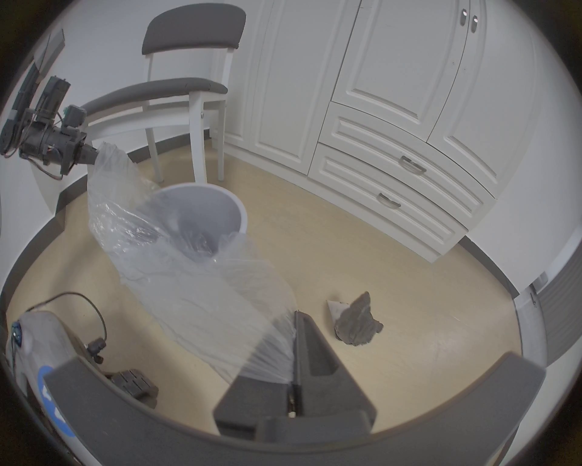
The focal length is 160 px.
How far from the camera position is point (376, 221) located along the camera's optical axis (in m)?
0.71

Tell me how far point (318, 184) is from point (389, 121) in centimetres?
43.1

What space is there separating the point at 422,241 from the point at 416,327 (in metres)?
0.41

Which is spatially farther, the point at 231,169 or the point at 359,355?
the point at 231,169

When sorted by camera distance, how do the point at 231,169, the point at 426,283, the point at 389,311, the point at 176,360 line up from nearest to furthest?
the point at 176,360 < the point at 389,311 < the point at 426,283 < the point at 231,169

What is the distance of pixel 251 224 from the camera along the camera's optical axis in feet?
1.89

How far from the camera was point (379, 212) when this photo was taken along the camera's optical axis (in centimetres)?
67.1

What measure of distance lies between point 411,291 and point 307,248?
0.45m

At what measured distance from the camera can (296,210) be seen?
693mm

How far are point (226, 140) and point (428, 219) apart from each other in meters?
1.21

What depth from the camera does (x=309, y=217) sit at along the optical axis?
0.68 m

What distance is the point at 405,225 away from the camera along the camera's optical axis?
2.070 feet

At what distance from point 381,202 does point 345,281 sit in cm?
40.6

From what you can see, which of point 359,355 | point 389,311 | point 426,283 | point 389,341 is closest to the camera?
point 359,355

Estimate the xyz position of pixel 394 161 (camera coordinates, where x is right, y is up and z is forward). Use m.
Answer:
(0.404, 0.281, 0.516)

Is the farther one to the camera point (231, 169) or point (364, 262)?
point (231, 169)

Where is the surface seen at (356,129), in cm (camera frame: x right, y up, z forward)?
(25.6, 40.9, 52.4)

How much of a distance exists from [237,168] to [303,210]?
47.9 centimetres

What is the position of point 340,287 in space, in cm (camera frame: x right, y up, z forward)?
(15.5, -17.0, 47.1)

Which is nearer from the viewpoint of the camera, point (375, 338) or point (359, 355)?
point (359, 355)

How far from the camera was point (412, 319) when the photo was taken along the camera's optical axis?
0.42 meters

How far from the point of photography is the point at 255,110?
682 millimetres

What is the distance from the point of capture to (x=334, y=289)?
1.518ft
